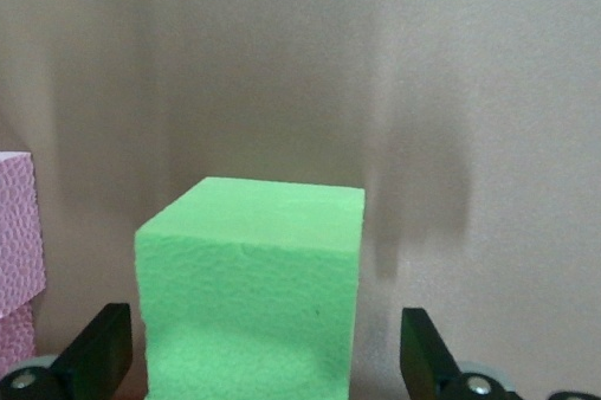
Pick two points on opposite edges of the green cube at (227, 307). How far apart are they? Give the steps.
Actual span ≈ 5.4 cm
Endpoints: (140, 301), (354, 316)
Span in pixels = √((354 − 140)² + (316 − 301)²) = 215 px
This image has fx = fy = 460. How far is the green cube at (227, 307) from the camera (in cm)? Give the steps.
Distance from the camera = focal length × actual span / span in pixels = 460 × 5.4 / 215 = 11.6 cm
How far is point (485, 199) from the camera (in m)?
0.166
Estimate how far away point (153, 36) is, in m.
0.168
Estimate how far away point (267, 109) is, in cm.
16.9
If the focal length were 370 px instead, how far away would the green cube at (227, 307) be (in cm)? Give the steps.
Distance from the camera = focal length × actual span / span in pixels = 370 × 5.4 / 215 = 9.3 cm
